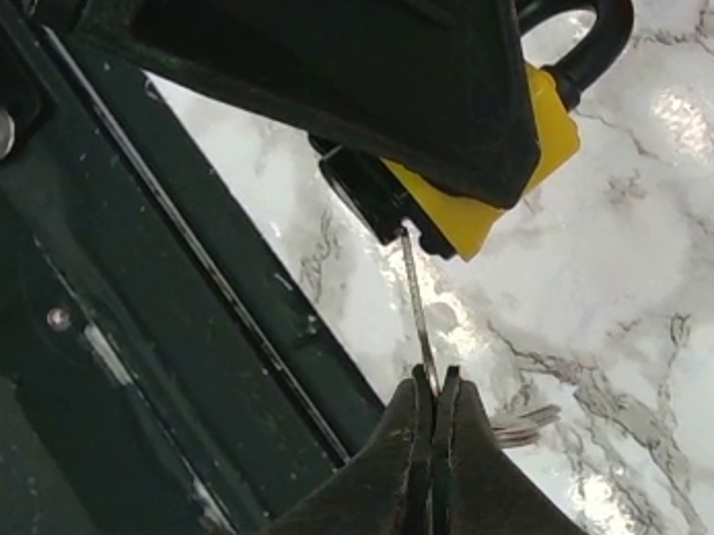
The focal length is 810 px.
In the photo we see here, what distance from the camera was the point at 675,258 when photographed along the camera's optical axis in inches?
12.44

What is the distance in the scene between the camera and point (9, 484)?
1.443ft

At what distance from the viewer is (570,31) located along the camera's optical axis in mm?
333

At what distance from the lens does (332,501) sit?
0.299 ft

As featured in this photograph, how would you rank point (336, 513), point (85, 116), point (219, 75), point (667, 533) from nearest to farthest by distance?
point (336, 513) < point (219, 75) < point (667, 533) < point (85, 116)

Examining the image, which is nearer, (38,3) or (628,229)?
(38,3)

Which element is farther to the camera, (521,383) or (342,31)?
(521,383)

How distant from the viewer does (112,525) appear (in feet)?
1.364

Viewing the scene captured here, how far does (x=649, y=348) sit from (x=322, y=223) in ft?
0.513

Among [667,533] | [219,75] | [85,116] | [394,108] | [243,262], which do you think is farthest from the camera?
[85,116]

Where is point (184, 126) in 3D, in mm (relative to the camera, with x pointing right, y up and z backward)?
(-82, 68, -408)

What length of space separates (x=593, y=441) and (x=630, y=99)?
143mm

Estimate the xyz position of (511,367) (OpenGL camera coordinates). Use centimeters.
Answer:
(6.7, -4.3, -34.2)

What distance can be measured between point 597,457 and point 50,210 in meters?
0.296

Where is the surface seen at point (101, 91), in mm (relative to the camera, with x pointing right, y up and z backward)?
(-126, 88, -428)

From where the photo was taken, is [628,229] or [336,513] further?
[628,229]

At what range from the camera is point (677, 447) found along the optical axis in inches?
12.38

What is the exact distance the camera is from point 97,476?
41.9 centimetres

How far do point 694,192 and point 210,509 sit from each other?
0.265 metres

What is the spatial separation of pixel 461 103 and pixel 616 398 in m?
0.227

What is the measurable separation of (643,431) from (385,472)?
0.252 metres

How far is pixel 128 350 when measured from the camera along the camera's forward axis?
414 millimetres

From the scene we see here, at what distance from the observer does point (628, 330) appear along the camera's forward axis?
0.323 meters
